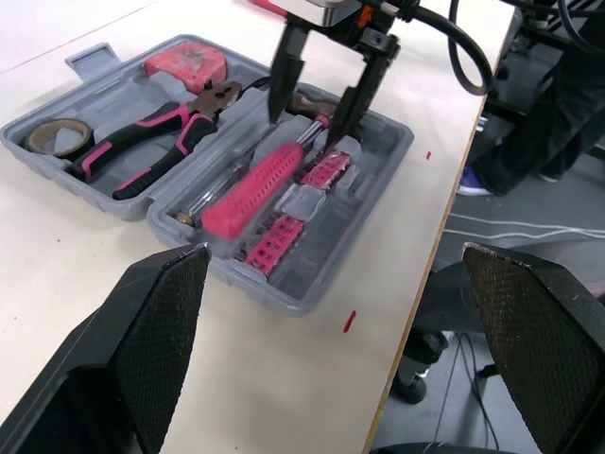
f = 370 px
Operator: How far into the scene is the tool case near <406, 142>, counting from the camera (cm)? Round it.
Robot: Roughly 31 cm.
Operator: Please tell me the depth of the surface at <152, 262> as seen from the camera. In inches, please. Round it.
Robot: Roughly 3 in.
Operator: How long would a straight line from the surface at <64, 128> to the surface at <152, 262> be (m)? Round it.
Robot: Roughly 0.25 m.
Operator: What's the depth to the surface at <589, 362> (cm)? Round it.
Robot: Roughly 6 cm.
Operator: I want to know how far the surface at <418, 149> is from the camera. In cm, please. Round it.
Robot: Roughly 32 cm.
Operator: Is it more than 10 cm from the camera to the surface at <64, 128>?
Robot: Yes.
